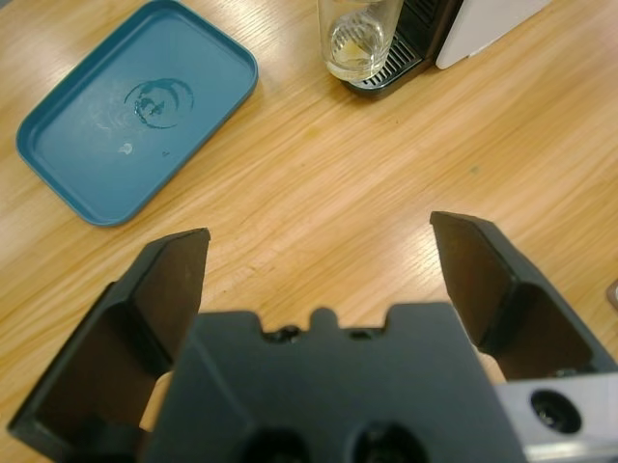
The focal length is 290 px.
> How much extra distance from the camera does the surface at (491, 36) have compared with the tumbler @ (359, 39) (metres)?
0.066
> how far away is the surface at (526, 144) from the camera in this shot
Report lengths in metres.
0.294
> depth from camera for the surface at (373, 39)
Report lengths in metres.
0.234
> Checking: how far is the surface at (449, 132) from my camera right now (metres)?
0.297
> Tell me the distance from the camera to the surface at (320, 251). Report lengths in metres.
0.280
> Distance of the surface at (576, 102) from the lens (metres)?
0.300
